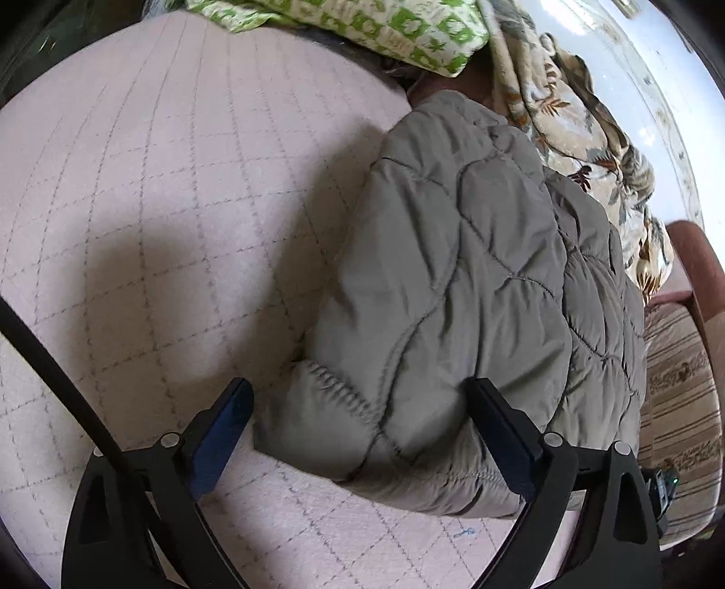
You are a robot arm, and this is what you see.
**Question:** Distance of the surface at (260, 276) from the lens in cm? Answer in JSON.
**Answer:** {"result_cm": 13.9}

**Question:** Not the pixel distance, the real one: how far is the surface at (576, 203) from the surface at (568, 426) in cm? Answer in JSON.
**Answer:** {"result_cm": 19.6}

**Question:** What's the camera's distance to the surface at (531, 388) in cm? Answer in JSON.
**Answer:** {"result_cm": 10.0}

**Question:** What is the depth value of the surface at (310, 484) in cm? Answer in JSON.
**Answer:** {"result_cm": 11.1}

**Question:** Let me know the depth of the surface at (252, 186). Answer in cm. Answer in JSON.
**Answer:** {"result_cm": 15.7}

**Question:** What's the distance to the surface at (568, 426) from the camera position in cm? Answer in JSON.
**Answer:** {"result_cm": 10.6}

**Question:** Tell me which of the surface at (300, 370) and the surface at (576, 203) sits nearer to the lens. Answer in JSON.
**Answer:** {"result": "surface at (300, 370)"}

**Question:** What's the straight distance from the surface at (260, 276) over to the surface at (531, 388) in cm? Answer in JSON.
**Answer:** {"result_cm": 14.1}

